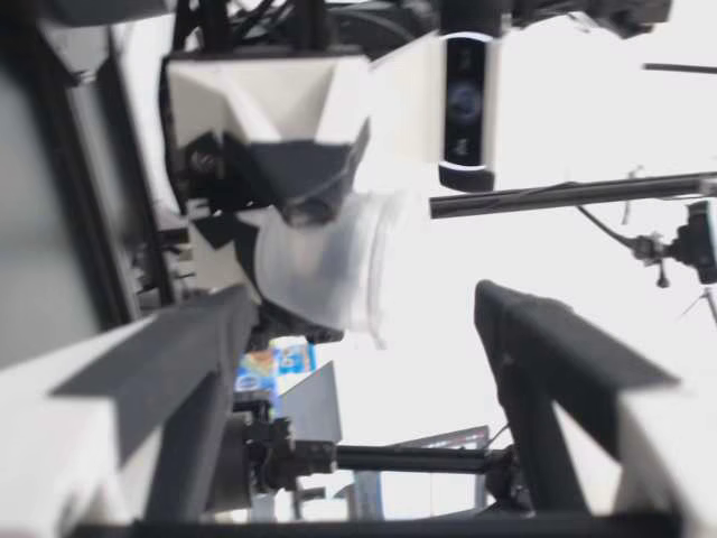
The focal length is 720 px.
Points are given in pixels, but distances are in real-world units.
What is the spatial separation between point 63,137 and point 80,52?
0.061 meters

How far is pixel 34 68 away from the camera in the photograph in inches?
18.49

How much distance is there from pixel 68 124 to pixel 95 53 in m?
0.061

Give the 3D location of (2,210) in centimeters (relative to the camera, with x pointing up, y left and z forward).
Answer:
(3.1, 21.3, 40.3)

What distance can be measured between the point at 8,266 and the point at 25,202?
5.2 centimetres

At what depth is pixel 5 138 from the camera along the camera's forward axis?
0.416 m

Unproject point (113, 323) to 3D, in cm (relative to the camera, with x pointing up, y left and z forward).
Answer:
(-4.7, 21.7, 58.1)

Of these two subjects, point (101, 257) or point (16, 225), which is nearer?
point (16, 225)

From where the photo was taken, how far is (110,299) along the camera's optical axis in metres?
0.575

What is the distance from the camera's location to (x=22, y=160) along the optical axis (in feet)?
1.437

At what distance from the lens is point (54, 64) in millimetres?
469

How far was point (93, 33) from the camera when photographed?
0.527m

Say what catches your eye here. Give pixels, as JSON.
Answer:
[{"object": "cup", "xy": [326, 269]}]

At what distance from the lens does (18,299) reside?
0.410 meters

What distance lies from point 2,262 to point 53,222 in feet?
0.277

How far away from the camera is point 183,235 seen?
738mm
